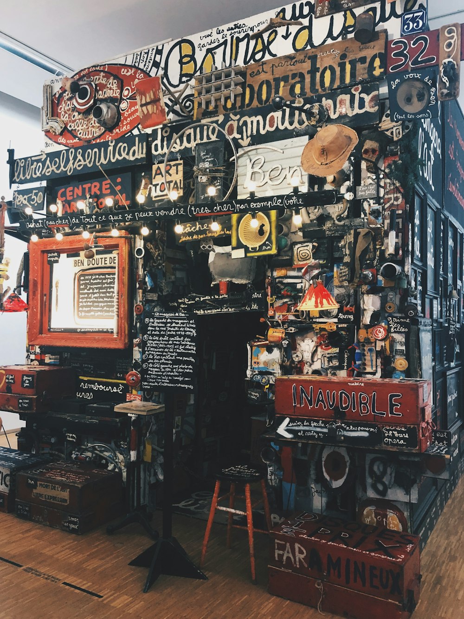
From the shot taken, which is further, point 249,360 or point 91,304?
point 91,304

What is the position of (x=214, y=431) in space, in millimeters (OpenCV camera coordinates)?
(-200, 1364, 5582)

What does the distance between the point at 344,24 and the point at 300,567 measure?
4057mm

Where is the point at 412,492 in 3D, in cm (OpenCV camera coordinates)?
(126, 128, 349)

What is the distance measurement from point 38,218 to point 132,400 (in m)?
1.86

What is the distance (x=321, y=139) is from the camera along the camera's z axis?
3.47 metres

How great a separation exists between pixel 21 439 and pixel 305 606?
3.57 metres

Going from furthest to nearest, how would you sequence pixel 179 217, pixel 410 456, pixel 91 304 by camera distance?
1. pixel 91 304
2. pixel 179 217
3. pixel 410 456

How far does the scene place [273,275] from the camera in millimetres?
4230

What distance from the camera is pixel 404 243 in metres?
3.75

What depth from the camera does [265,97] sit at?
4332 millimetres

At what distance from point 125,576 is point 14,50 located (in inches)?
234

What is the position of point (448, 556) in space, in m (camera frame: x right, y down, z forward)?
(1.69, 1.93, 3.90)

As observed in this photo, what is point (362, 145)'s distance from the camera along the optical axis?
12.7 feet

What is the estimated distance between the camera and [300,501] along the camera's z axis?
3.85 metres

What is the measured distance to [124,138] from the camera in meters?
4.97

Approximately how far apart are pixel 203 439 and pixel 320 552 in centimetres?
247

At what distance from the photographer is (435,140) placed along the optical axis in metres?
5.11

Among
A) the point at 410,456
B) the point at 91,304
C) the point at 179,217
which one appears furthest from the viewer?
the point at 91,304

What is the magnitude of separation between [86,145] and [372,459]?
419 centimetres

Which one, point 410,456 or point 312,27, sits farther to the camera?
point 312,27

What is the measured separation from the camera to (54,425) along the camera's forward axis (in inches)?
198
